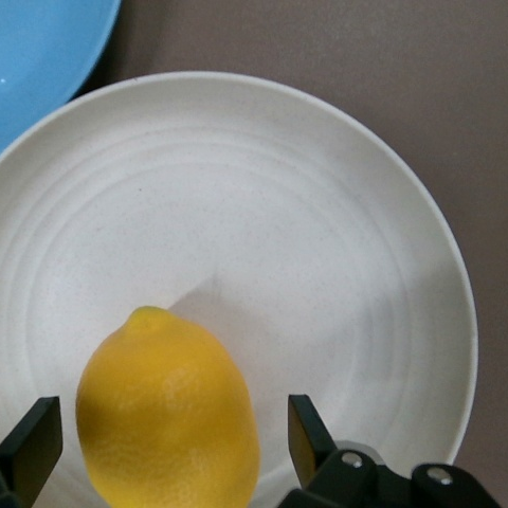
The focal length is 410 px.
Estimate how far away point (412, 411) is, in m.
0.170
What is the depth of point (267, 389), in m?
0.183
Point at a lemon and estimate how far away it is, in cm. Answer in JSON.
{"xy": [167, 413], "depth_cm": 13.0}
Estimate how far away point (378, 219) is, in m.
0.162
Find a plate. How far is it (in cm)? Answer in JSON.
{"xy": [305, 243], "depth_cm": 17.3}
